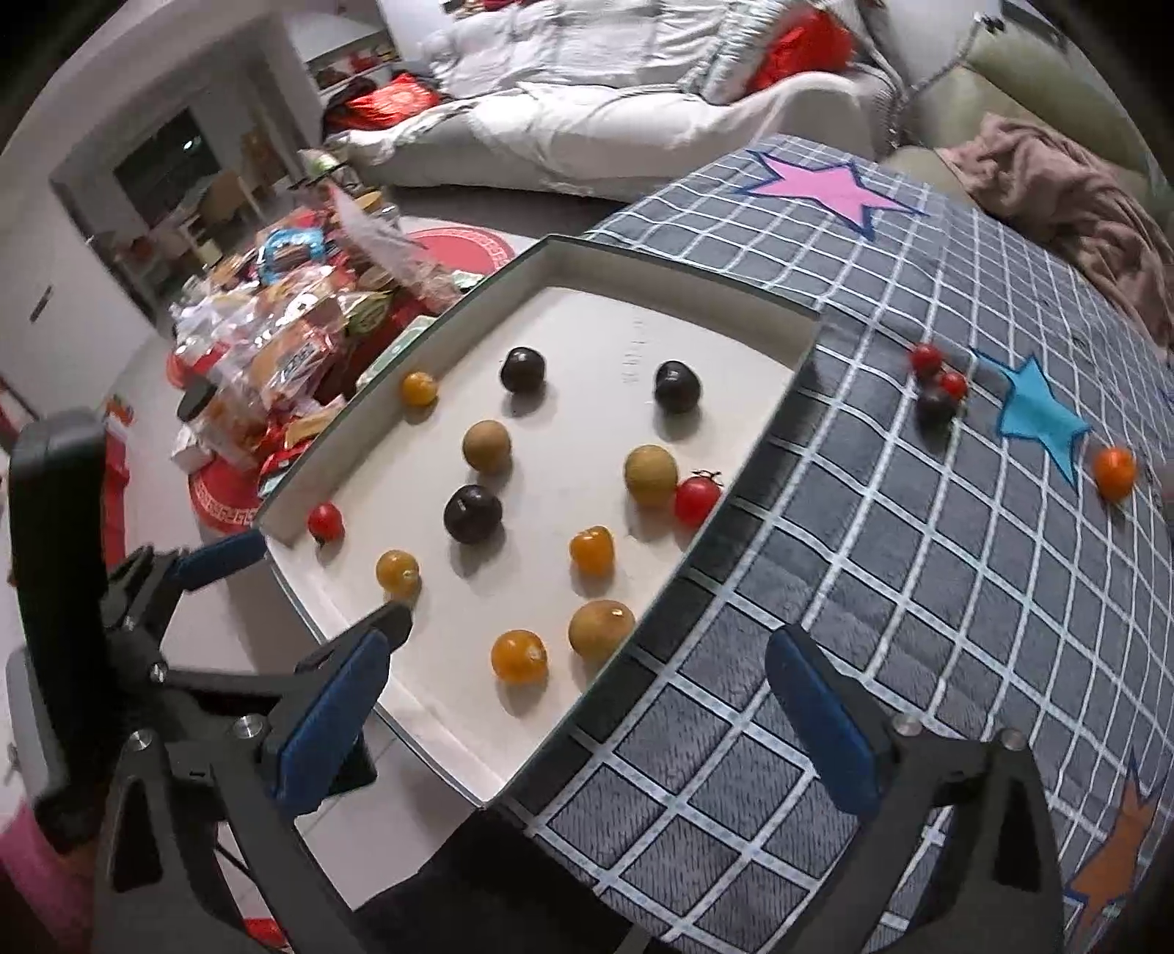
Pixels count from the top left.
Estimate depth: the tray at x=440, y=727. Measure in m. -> 0.178 metres
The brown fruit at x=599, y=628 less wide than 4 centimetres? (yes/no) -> Yes
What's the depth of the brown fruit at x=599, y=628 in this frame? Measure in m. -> 0.166 metres
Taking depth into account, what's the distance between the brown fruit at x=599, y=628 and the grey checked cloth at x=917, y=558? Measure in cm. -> 15.8 centimetres
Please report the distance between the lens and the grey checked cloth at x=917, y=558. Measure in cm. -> 17.1 centimetres
